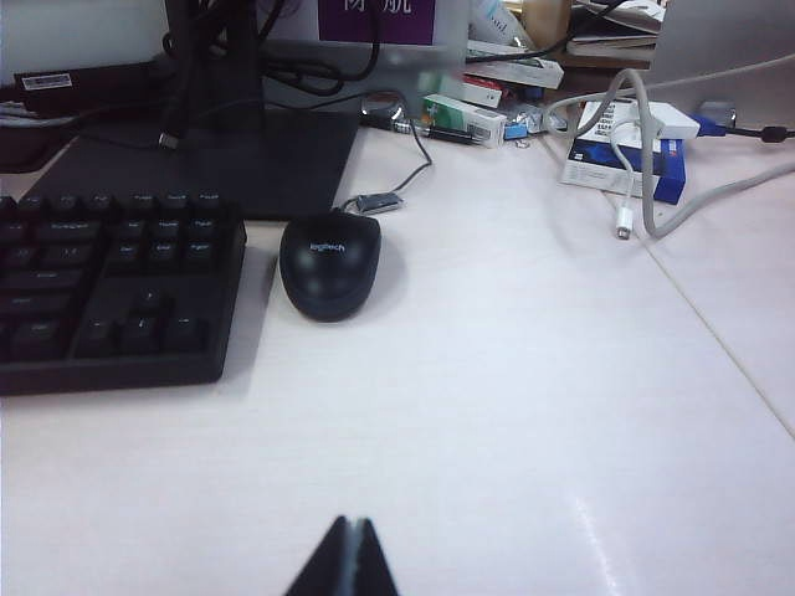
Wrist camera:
[request] Estimate the mouse located at (329, 251)'s real width, not how big it looks in the image. In cm, please. No need to be exact. Don't use digits.
[reply] Six centimetres
[request] I need the actual distance from the mouse located at (329, 251) to the black keyboard located at (119, 288), not the on-screen one. In cm, please. No need to be exact. Don't use digits.
[reply] Eleven centimetres
